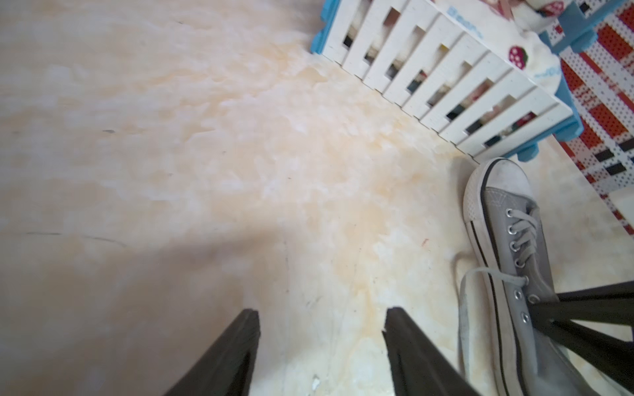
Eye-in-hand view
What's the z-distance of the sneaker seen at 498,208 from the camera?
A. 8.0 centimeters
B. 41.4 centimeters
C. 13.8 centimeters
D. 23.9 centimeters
D
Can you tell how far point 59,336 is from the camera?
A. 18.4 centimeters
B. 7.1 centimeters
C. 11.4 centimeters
C
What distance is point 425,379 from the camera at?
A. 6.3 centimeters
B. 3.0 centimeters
A
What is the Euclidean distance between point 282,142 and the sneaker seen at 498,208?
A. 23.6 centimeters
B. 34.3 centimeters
A
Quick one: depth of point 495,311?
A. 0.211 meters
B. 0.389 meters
A
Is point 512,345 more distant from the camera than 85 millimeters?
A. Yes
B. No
A
